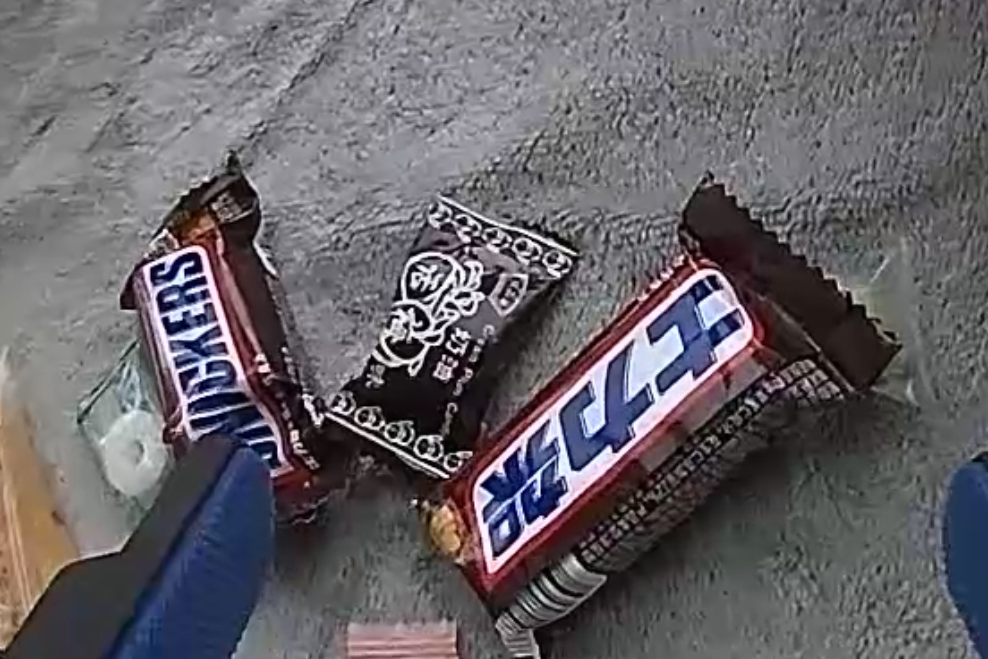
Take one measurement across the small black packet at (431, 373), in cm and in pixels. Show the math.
Real size ≈ 4.6 cm
Edges: (390, 457), (507, 223)
Size in the image = √((507 − 390)² + (457 − 223)²) = 262 px
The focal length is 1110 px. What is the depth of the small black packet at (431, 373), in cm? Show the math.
Distance = focal length × real size / size in the image = 1110 × 4.6 / 262 = 19.5 cm
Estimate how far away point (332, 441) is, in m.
0.184
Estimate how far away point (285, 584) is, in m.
0.188
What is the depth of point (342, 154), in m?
0.223
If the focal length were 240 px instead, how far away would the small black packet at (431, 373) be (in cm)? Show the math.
Distance = focal length × real size / size in the image = 240 × 4.6 / 262 = 4.2 cm
